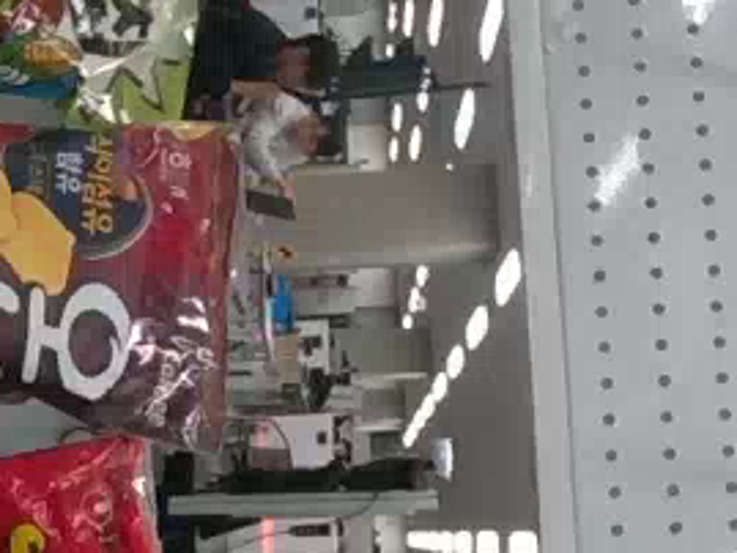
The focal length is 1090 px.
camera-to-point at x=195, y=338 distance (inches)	19
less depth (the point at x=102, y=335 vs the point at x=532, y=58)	point at x=102, y=335
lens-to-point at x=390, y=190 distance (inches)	267
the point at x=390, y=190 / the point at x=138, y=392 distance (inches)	250
